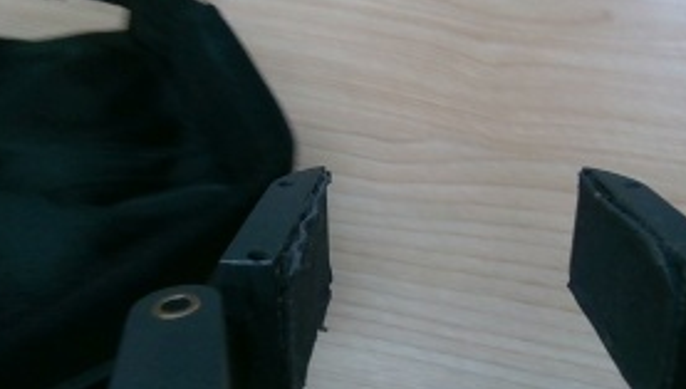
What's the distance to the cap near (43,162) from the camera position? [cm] 17.0 cm
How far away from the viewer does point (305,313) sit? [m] 0.084 m
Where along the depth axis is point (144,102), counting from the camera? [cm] 20.0 cm
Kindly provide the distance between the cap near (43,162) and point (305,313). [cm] 12.2 cm
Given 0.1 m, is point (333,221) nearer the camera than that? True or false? false
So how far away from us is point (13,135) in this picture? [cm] 18.0 cm
